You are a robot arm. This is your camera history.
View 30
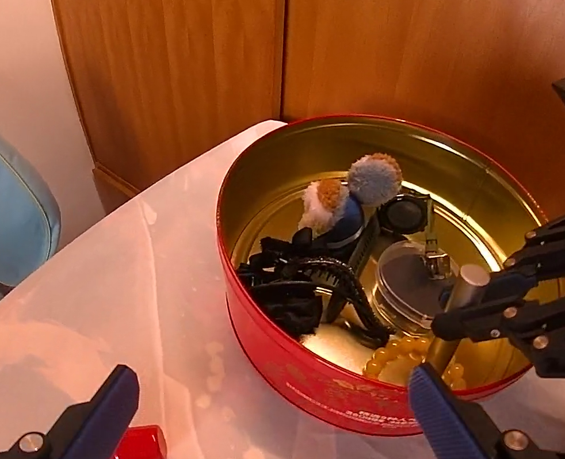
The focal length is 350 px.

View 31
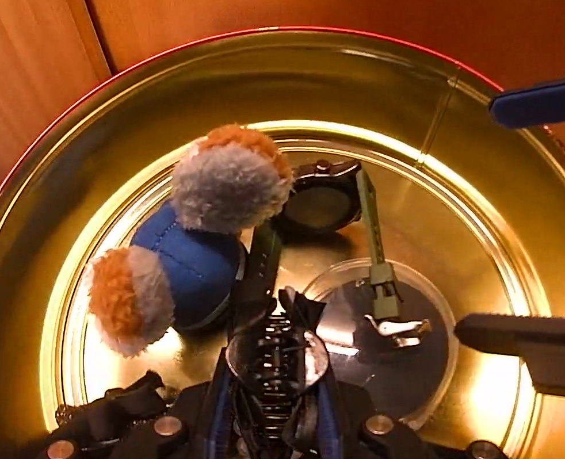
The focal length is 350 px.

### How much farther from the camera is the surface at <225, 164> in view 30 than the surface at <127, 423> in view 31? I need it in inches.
12.0 inches

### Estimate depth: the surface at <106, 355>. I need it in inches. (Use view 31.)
6.0 inches

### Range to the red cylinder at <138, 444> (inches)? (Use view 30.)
6.6 inches

